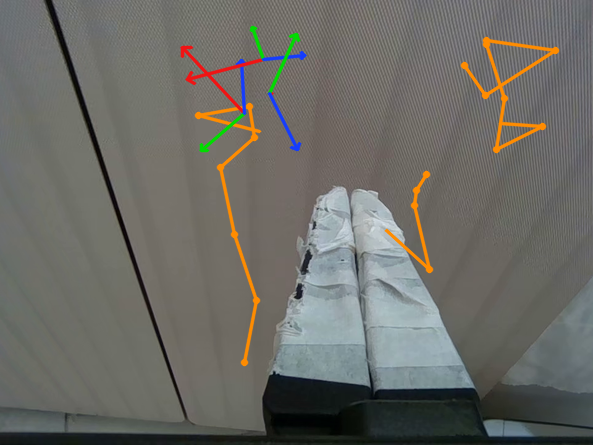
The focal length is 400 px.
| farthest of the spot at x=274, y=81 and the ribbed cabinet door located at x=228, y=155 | the ribbed cabinet door located at x=228, y=155 |
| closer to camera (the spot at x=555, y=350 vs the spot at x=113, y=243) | the spot at x=113, y=243 |
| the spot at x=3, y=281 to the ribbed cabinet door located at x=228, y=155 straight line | 29.0 cm |
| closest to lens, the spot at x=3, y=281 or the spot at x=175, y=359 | the spot at x=3, y=281 |
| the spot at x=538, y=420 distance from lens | 54.0 cm |
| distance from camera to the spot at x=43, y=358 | 51.2 cm |
